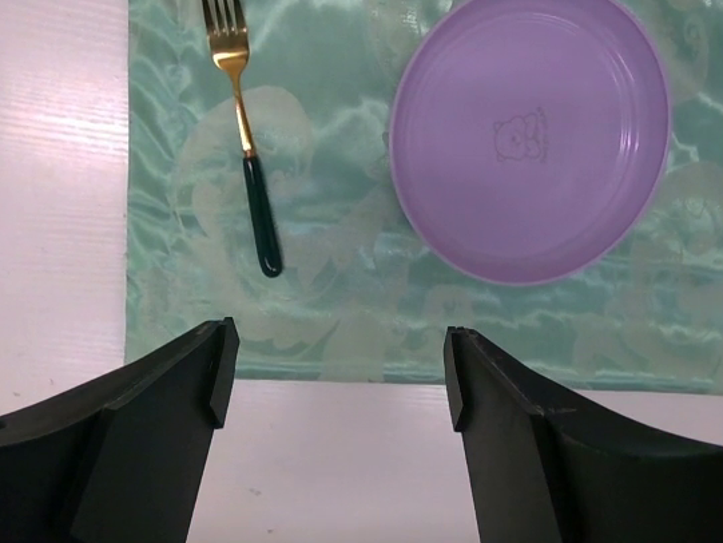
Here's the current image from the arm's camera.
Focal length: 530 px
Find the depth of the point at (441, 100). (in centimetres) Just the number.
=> 35.3
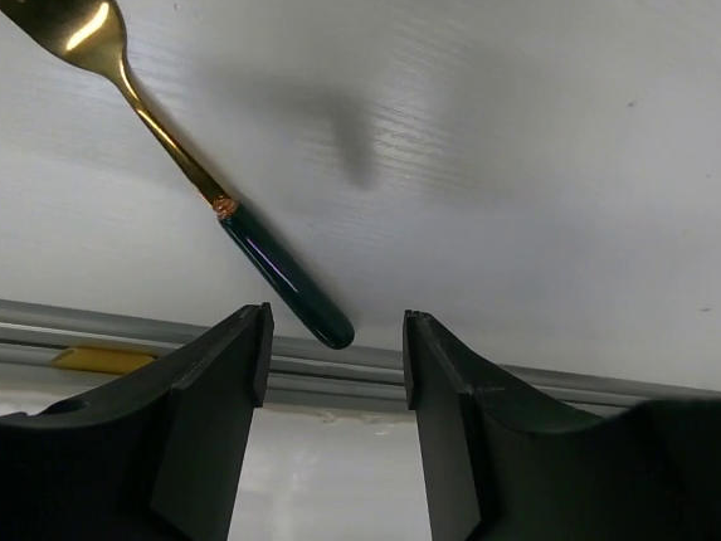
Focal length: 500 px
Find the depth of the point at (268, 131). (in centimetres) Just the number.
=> 15.3
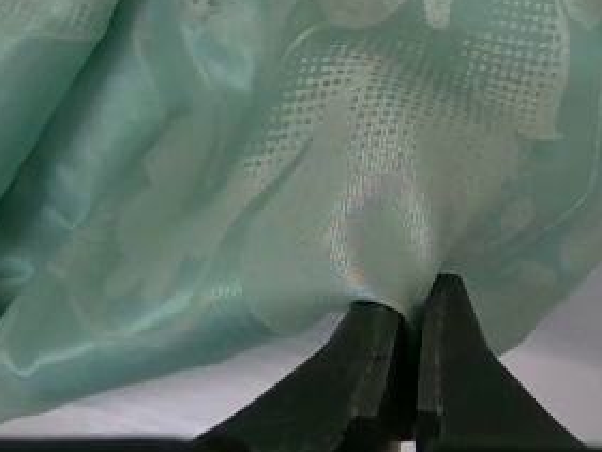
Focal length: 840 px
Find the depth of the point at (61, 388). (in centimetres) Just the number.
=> 22.0
